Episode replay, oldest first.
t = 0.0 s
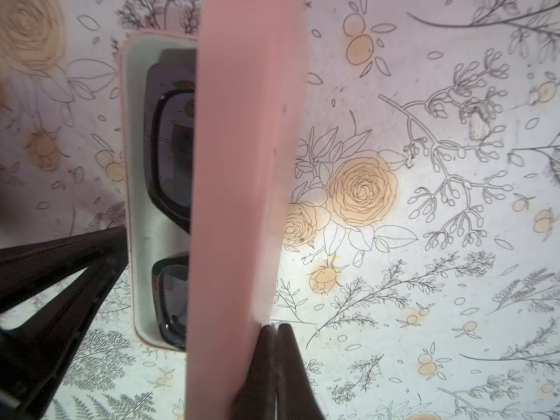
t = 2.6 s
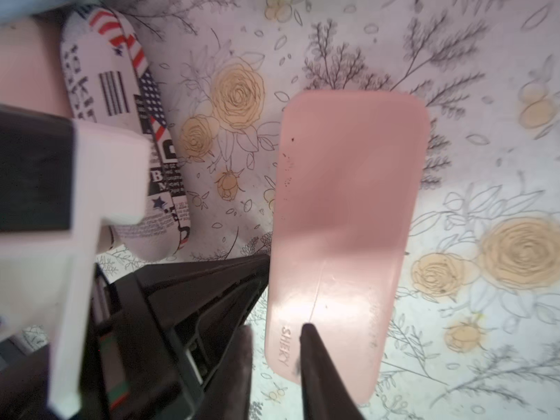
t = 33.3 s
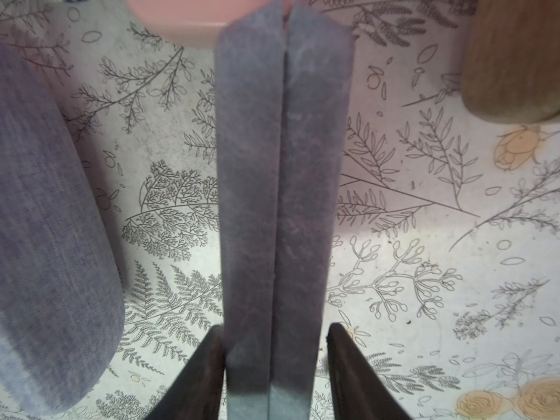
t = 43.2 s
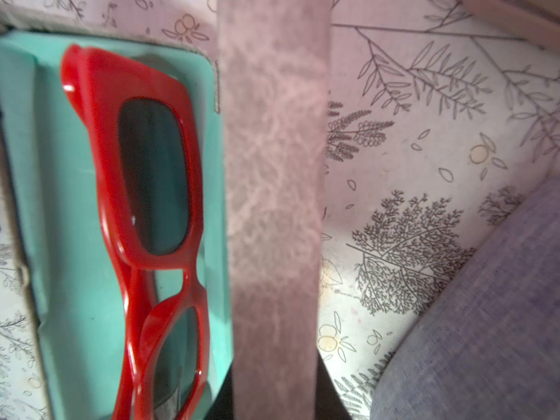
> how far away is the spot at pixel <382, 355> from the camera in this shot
About 144 millimetres.
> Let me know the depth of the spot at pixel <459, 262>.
About 118 millimetres.
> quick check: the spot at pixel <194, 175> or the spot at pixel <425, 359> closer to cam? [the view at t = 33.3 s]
The spot at pixel <194, 175>.
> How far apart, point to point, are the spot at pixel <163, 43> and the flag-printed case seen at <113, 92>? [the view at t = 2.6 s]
About 44 millimetres.
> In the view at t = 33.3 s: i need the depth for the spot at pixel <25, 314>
About 93 millimetres.
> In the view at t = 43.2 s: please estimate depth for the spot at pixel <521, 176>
About 104 millimetres.
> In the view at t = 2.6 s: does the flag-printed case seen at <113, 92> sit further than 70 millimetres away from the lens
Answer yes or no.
Yes.
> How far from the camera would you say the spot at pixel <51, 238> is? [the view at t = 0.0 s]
About 142 millimetres.
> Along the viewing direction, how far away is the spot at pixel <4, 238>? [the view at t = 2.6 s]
About 60 millimetres.
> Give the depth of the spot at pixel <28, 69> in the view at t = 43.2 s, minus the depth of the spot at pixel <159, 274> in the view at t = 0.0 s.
-46 millimetres.
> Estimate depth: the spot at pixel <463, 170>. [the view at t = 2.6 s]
About 137 millimetres.
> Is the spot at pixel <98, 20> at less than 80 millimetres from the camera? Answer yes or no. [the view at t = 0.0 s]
No.
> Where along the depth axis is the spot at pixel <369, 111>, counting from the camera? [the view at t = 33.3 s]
About 111 millimetres.
